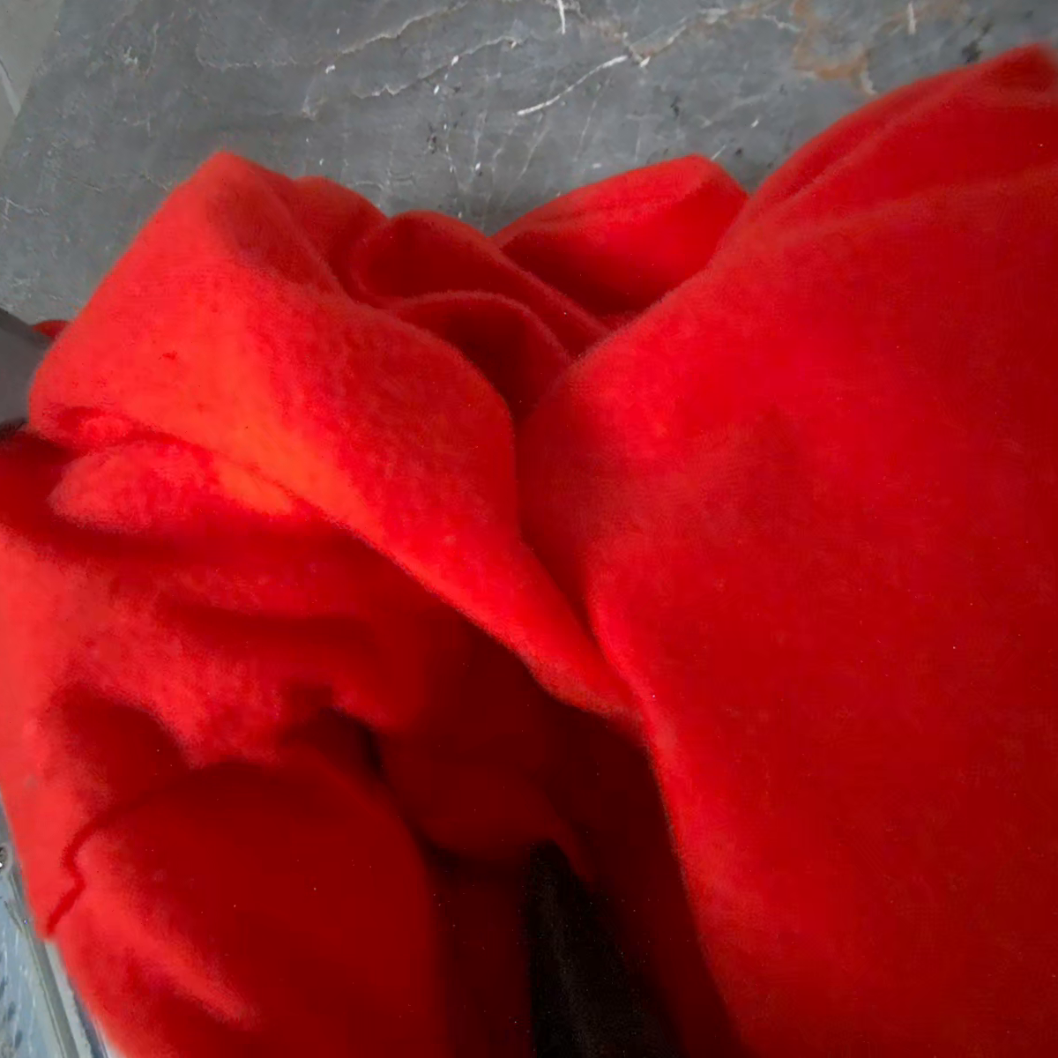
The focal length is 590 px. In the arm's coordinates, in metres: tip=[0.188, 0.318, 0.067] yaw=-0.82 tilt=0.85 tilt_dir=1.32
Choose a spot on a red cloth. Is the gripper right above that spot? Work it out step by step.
Red cloth: at (784, 534)
Spot straight below the gripper: (449, 865)
Gap right in the image: about 0.052 m
Gap up in the image: about 0.041 m
Image right, in the arm's axes = (cos(yaw), sin(yaw)) = (cos(-0.82), sin(-0.82)) = (0.682, -0.731)
Image up, in the arm's axes = (-sin(yaw), cos(yaw)) = (0.731, 0.682)
Move = gap right * image right + gap up * image up = 0.052 * (0.682, -0.731) + 0.041 * (0.731, 0.682) = (0.065, -0.010) m
Target = tip + move = (0.188, 0.318) + (0.065, -0.010) = (0.253, 0.308) m
Distance to move = sqrt(0.065^2 + (-0.010)^2) = 0.066 m
Lined up (within 0.02 m)? 0.066 >= 0.02, so no
